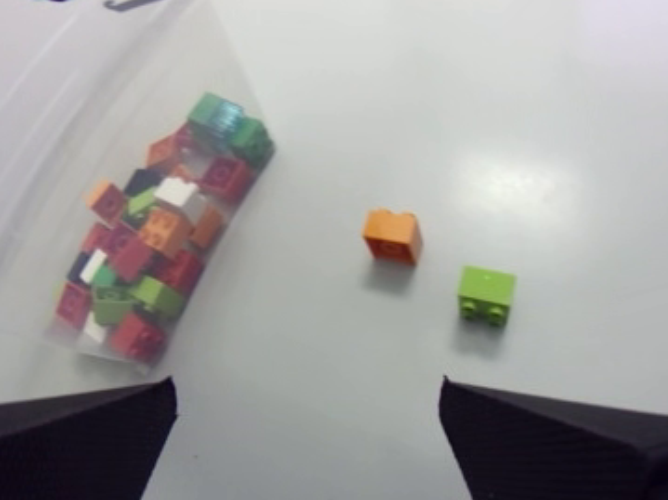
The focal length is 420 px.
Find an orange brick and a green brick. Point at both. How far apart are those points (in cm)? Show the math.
Orange brick: at (391, 236), depth ≈ 25.2 cm
Green brick: at (486, 285), depth ≈ 21.9 cm
Gap across the image ≈ 5.6 cm
Depth gap = 25.2 - 21.9 = 3.3 cm
Distance = √(gap across the image² + depth gap²) = √(5.6² + 3.3²) = 6.5 cm
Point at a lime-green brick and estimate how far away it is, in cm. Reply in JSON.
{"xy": [110, 296], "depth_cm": 25.9}
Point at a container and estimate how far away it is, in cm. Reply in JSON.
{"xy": [131, 97], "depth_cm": 21.1}
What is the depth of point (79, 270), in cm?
22.8
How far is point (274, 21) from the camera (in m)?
0.47
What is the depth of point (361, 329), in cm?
27.0
